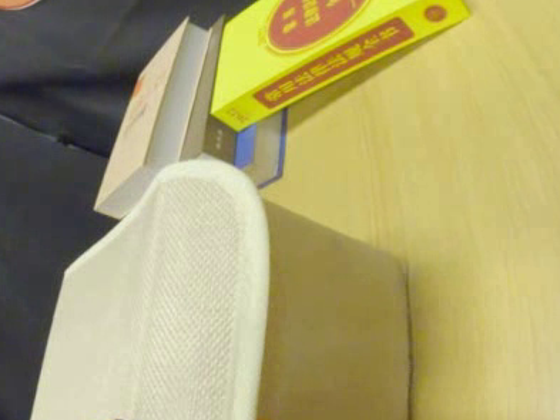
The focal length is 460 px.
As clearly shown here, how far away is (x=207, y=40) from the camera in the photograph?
1.905 ft

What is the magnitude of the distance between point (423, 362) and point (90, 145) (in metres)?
1.011

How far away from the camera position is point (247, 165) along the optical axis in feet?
1.491

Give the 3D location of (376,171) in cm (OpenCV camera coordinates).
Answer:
(7.7, -3.5, 35.6)

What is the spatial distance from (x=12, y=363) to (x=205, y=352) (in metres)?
0.967

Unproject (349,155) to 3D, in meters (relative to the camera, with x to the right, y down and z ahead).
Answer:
(0.061, -0.053, 0.389)

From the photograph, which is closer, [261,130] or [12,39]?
[261,130]

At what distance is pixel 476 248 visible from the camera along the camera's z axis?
25.6 centimetres

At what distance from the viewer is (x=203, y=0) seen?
0.709 metres

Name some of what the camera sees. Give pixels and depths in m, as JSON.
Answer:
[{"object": "box lid", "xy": [167, 373], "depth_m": 0.131}]

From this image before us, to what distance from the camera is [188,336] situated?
0.135 m

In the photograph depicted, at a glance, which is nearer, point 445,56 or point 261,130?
point 445,56

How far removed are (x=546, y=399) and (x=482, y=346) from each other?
0.055 meters

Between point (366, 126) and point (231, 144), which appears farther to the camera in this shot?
point (231, 144)

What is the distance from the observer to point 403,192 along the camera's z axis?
324mm

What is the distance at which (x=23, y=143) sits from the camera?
3.122ft

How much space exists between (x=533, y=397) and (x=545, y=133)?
17.1cm

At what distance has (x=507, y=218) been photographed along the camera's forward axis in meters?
0.246
